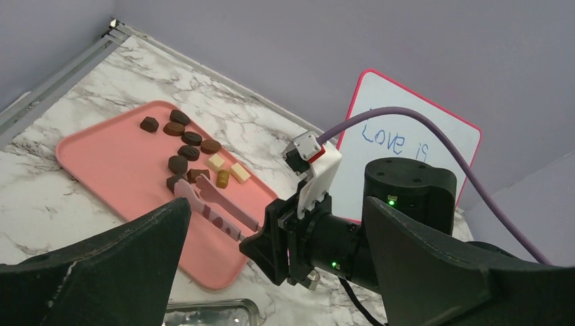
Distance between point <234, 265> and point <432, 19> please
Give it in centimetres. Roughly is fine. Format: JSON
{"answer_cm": 62}
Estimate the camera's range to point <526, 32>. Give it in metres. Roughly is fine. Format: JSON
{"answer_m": 0.62}
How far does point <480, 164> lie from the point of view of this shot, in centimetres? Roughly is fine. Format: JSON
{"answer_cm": 88}
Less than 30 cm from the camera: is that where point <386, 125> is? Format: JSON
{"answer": false}
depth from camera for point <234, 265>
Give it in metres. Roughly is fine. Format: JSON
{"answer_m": 0.44}
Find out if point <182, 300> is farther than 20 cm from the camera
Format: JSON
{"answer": true}
